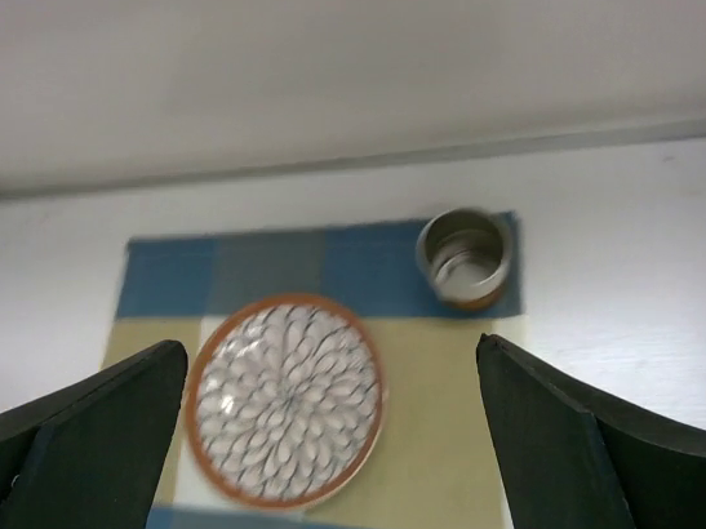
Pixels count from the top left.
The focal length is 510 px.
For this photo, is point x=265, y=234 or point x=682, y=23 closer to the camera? point x=682, y=23
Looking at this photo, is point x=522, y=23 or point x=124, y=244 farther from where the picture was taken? point x=124, y=244
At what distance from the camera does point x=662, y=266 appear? 471 mm
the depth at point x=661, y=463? 61 mm
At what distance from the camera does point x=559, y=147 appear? 552 mm
